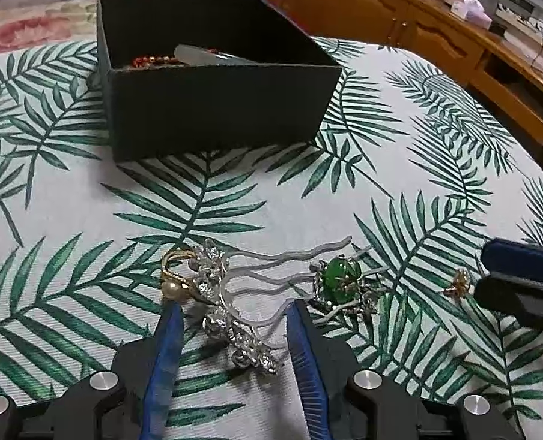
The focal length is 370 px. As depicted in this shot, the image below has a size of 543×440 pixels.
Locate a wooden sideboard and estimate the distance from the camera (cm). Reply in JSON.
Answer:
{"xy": [417, 21], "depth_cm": 123.4}

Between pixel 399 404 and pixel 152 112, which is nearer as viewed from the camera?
pixel 399 404

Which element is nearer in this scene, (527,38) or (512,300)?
(512,300)

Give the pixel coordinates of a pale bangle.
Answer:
(204, 54)

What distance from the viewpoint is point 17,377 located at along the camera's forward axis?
0.10m

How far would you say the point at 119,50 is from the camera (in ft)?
0.78

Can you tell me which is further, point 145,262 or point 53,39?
point 53,39

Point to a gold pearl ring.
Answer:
[177,276]

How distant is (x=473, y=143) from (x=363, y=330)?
245mm

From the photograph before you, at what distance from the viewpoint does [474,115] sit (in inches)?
14.06

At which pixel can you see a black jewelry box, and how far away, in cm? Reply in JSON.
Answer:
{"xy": [213, 84], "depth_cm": 16.8}

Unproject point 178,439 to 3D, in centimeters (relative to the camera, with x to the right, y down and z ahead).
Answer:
(-3.0, 7.6, 10.9)

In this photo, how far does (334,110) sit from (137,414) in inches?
9.89

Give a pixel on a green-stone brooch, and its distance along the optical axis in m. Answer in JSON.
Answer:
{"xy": [339, 279], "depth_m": 0.163}

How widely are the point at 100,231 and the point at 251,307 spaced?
76 millimetres

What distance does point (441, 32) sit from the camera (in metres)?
1.17

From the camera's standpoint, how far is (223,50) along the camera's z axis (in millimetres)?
275

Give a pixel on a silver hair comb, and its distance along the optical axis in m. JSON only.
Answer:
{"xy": [243, 321], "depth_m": 0.139}

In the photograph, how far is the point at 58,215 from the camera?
0.502ft

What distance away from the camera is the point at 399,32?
52.06 inches

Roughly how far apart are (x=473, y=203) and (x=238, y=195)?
0.574ft

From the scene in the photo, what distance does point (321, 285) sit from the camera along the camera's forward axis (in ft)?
0.54

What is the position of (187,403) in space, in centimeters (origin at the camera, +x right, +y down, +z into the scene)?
(-2.9, 6.6, 11.8)
